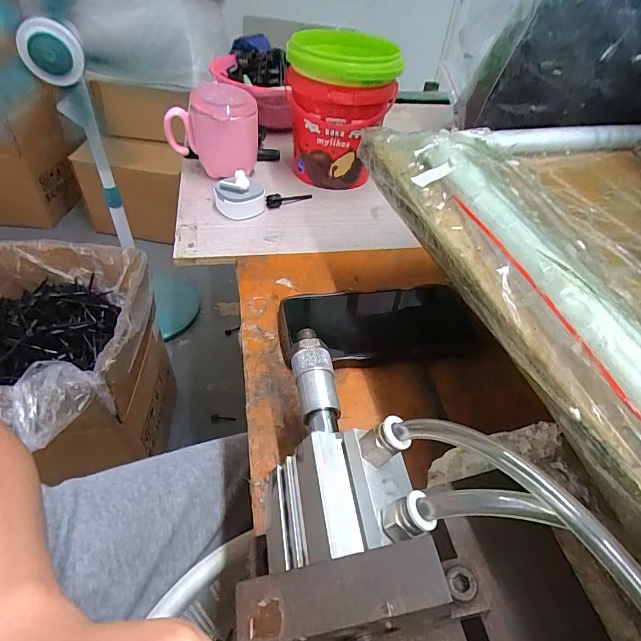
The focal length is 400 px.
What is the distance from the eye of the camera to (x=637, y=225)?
244 millimetres

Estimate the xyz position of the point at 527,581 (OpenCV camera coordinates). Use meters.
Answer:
(0.091, 0.114, 0.176)

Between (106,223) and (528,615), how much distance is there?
1.80m

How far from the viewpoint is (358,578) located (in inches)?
5.21

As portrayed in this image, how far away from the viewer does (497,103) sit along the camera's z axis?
382 millimetres

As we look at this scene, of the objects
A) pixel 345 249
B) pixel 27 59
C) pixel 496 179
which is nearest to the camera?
pixel 496 179

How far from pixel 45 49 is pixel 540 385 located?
97.9 cm

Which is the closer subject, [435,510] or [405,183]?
[435,510]

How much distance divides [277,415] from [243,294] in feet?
0.44

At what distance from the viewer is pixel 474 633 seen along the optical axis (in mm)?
170

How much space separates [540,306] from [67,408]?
0.63m

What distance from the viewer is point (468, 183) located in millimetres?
241

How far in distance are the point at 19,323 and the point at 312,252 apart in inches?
26.17

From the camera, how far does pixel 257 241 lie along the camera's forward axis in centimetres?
43.5

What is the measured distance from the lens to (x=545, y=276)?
0.18 m

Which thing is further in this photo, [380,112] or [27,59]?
[27,59]

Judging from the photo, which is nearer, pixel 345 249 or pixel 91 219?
pixel 345 249

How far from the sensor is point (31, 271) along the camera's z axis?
2.782 feet

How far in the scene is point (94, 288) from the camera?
2.823 ft

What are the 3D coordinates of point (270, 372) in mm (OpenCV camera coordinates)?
(-39, 41, 315)

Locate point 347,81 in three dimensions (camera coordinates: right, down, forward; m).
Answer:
(0.029, -0.257, 0.432)

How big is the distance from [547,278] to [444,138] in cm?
14.4

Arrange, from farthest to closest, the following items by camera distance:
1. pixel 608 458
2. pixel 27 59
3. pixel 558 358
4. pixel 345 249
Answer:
pixel 27 59
pixel 345 249
pixel 558 358
pixel 608 458
